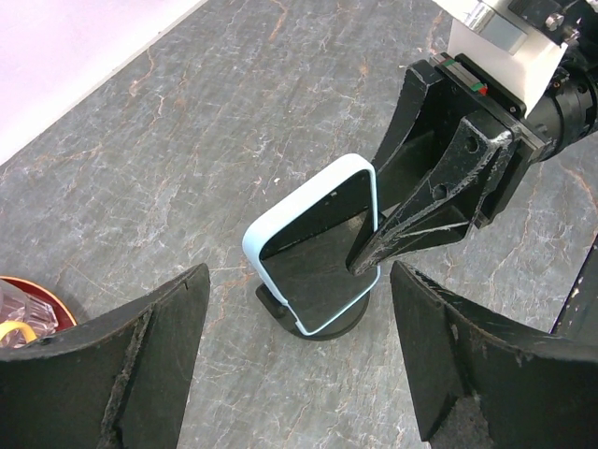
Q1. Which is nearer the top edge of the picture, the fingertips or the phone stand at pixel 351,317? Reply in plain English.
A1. The fingertips are nearer the top of the picture than the phone stand at pixel 351,317.

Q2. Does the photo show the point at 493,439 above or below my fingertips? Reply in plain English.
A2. In the photo, the point at 493,439 is below the fingertips.

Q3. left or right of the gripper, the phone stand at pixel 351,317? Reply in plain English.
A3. For the phone stand at pixel 351,317, it's right.

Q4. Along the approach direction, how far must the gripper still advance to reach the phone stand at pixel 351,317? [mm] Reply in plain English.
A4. Roughly 91 mm ahead of the tips.

